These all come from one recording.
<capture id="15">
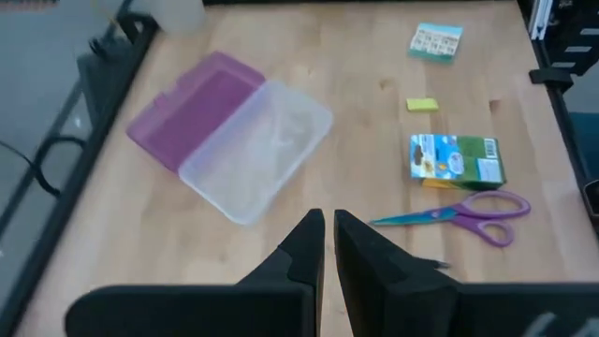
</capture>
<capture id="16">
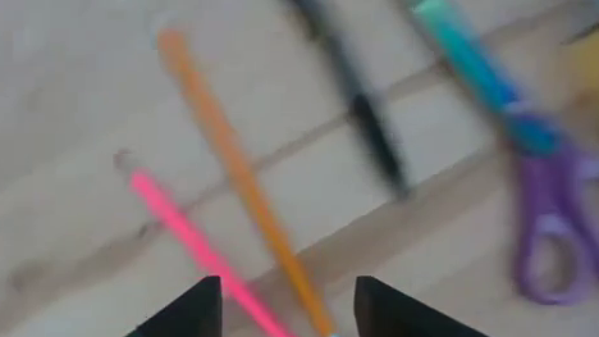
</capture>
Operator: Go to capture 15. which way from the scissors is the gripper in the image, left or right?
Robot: Left.
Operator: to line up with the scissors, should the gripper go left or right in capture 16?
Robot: Right.
